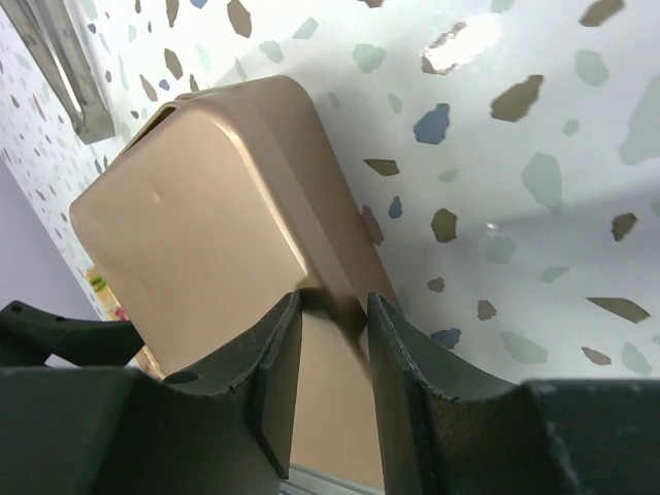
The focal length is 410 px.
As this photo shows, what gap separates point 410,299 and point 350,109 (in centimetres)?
9.5

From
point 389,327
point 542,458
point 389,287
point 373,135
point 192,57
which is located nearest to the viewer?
point 542,458

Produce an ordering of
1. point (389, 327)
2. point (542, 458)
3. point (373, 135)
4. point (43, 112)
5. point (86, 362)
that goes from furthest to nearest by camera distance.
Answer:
point (43, 112) > point (86, 362) > point (373, 135) > point (389, 327) > point (542, 458)

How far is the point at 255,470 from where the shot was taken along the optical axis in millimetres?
74

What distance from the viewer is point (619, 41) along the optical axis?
0.112 m

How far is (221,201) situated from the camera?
0.492 feet

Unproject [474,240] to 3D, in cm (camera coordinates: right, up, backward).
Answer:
(5.6, 0.5, -16.7)

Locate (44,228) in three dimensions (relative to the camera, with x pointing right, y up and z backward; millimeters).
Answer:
(-464, 40, -634)

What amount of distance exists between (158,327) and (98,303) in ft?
1.553

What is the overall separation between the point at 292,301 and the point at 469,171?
84 millimetres

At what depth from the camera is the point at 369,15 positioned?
0.153 metres

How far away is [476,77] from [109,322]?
321mm

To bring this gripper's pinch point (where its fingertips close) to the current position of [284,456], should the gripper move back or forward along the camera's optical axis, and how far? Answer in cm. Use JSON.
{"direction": "back", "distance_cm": 5.0}

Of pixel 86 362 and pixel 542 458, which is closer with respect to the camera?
pixel 542 458

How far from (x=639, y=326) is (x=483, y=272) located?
5.7 cm

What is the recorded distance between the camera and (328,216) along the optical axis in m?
0.171

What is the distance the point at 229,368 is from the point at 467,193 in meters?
0.118

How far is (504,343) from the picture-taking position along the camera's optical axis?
0.590 feet

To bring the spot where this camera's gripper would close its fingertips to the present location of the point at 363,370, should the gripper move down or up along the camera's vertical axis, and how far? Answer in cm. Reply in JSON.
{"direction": "down", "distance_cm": 2.6}

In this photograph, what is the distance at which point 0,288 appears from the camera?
63.0 cm

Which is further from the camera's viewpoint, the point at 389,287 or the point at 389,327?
the point at 389,287

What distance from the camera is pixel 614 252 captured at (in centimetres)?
13.5

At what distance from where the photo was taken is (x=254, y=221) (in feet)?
0.476

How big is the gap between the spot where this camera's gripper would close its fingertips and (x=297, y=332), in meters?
0.026

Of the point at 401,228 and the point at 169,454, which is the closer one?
the point at 169,454

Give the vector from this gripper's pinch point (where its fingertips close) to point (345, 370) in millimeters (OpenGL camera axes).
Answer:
(4, -28, -9)

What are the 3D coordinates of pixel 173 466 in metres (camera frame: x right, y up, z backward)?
(-0.018, -0.023, -0.044)
